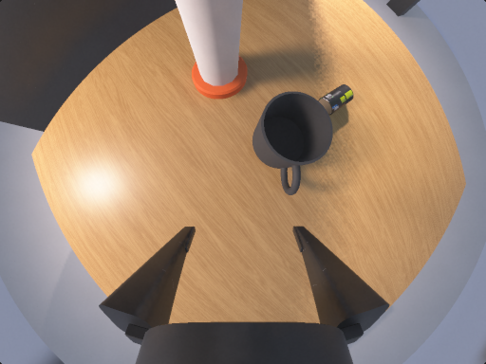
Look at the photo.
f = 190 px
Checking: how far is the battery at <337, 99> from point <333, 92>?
1.5 cm
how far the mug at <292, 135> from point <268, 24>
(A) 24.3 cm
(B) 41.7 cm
A
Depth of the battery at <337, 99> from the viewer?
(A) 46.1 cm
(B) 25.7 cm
B
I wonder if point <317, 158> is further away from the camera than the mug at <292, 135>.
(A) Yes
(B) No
B
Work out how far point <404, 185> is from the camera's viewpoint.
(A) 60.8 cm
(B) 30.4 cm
B
